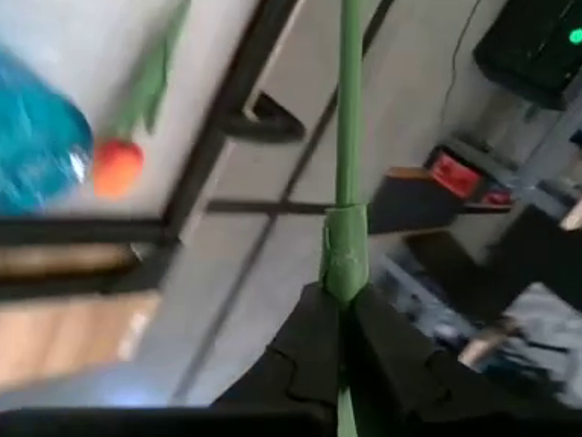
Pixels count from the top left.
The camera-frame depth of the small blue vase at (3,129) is 0.2 m.
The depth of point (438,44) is 2.2 m.
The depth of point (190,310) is 2.2 m.
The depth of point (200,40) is 0.4 m.
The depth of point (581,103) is 2.4 m.
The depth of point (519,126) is 3.1 m.
